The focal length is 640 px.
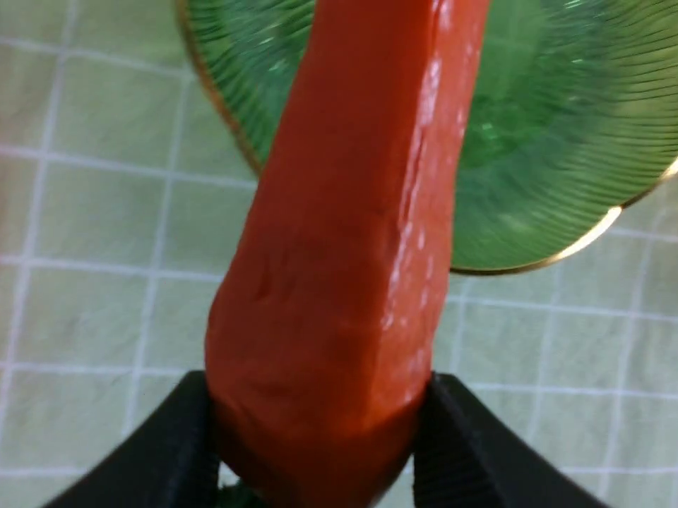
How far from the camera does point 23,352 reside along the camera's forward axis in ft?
0.78

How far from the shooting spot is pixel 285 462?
94 millimetres

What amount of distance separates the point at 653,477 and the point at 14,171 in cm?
33.9

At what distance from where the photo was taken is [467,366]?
303 millimetres

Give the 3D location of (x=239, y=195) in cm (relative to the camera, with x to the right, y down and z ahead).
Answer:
(-4.2, -2.5, 26.5)

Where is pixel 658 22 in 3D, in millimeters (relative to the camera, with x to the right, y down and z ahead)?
(147, -107, 305)

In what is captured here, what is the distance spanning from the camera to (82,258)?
9.66 inches

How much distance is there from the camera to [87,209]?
0.25 meters

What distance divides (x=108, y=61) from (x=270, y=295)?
0.620 ft

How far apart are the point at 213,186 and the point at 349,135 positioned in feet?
0.58

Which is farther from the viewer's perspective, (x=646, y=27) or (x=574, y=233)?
(x=646, y=27)

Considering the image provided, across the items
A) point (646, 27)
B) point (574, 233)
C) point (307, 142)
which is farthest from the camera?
point (646, 27)

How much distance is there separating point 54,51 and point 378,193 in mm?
201

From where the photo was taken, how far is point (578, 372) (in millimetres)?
323

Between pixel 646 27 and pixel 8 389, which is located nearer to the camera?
pixel 8 389

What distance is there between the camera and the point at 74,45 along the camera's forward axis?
0.799ft

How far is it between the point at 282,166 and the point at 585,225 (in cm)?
21.2

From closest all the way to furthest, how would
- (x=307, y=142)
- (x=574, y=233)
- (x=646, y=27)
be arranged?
(x=307, y=142)
(x=574, y=233)
(x=646, y=27)

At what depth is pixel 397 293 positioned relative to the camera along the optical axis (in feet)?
0.30

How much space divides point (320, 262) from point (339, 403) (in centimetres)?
2.1

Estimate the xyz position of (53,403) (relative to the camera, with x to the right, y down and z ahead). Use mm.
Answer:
(-111, 58, 243)

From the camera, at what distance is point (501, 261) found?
10.44 inches

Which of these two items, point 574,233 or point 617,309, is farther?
point 617,309
